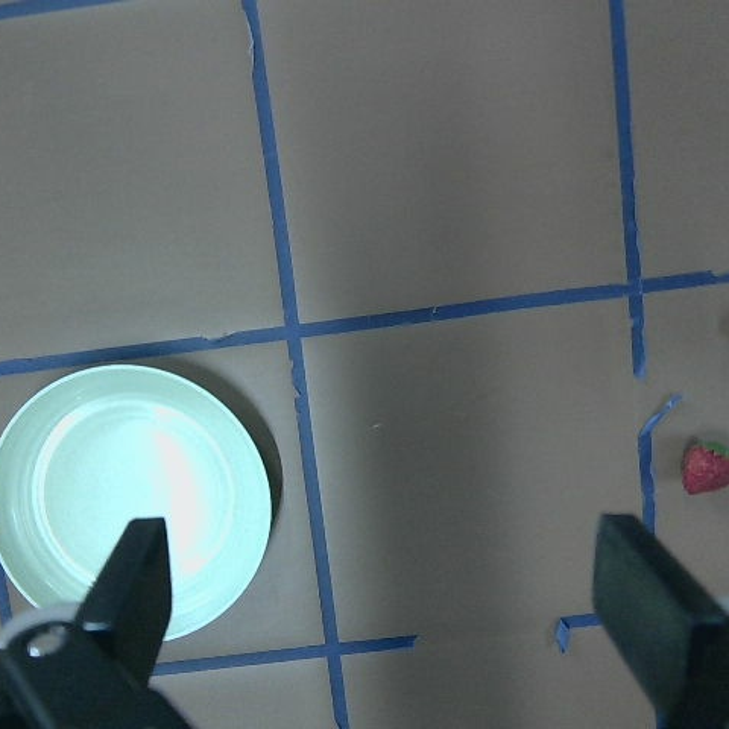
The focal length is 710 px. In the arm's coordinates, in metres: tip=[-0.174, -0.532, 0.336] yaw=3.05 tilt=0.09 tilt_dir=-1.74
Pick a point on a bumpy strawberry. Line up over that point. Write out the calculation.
Bumpy strawberry: pixel (706, 463)
Going straight down, the gripper lands at: (354, 361)
Offset right in the picture ≈ 0.238 m
Offset up in the picture ≈ -0.072 m
Picture right, in the arm's axes = (cos(yaw), sin(yaw)) = (cos(3.05), sin(3.05)) = (-0.996, 0.091)
Picture up, in the arm's axes = (-sin(yaw), cos(yaw)) = (-0.091, -0.996)
Move = offset right * picture right + offset up * picture up = 0.238 * (-0.996, 0.091) + (-0.072) * (-0.091, -0.996) = (-0.230, 0.093) m
Target = tip + move = (-0.174, -0.532) + (-0.230, 0.093) = (-0.404, -0.439) m
Distance to move = sqrt((-0.230)^2 + 0.093^2) = 0.248 m
Lined up before moving (within 0.02 m)? 0.248 >= 0.02, so no
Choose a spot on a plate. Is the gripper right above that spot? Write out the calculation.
Plate: pixel (120, 444)
Going straight down, the gripper lands at: (354, 361)
Offset right in the picture ≈ -0.166 m
Offset up in the picture ≈ -0.055 m
Picture right, in the arm's axes = (cos(yaw), sin(yaw)) = (cos(3.05), sin(3.05)) = (-0.996, 0.091)
Picture up, in the arm's axes = (-sin(yaw), cos(yaw)) = (-0.091, -0.996)
Move = offset right * picture right + offset up * picture up = -0.166 * (-0.996, 0.091) + (-0.055) * (-0.091, -0.996) = (0.170, 0.040) m
Target = tip + move = (-0.174, -0.532) + (0.170, 0.040) = (-0.004, -0.492) m
Distance to move = sqrt(0.170^2 + 0.040^2) = 0.175 m
Lined up (within 0.02 m)? 0.175 >= 0.02, so no
